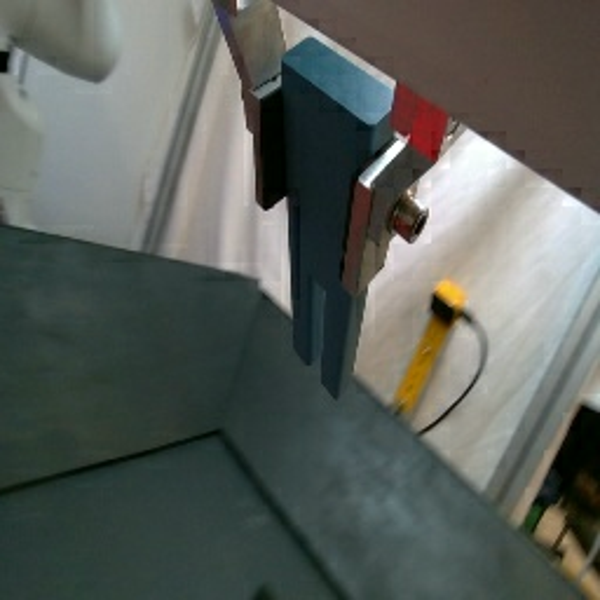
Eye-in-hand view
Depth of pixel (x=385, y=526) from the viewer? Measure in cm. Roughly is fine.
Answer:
50 cm
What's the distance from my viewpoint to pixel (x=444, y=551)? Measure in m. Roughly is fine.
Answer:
0.48 m
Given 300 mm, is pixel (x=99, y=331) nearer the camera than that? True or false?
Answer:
false
